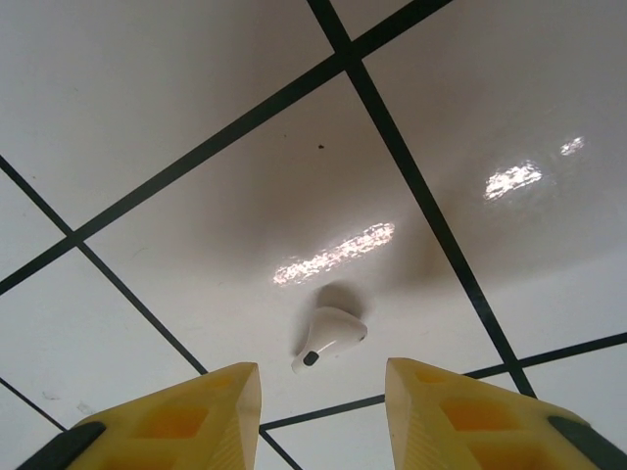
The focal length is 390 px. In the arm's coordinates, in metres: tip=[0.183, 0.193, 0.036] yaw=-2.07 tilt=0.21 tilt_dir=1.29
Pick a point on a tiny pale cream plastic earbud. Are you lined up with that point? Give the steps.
Tiny pale cream plastic earbud: pixel (328, 338)
Where the gripper would land: (334, 329)
Error right in the picture ≈ -0.001 m
Error up in the picture ≈ -0.002 m
Picture right, in the arm's axes = (cos(yaw), sin(yaw)) = (cos(-2.07), sin(-2.07)) = (-0.479, -0.878)
Picture up, in the arm's axes = (-sin(yaw), cos(yaw)) = (0.878, -0.479)
Move = error right * picture right + error up * picture up = -0.001 * (-0.479, -0.878) + (-0.002) * (0.878, -0.479) = (-0.001, 0.002) m
Target = tip + move = (0.183, 0.193) + (-0.001, 0.002) = (0.182, 0.195) m
Length of the move = sqrt((-0.001)^2 + 0.002^2) = 0.002 m
Lined up (within 0.02 m)? 0.002 < 0.02, so yes
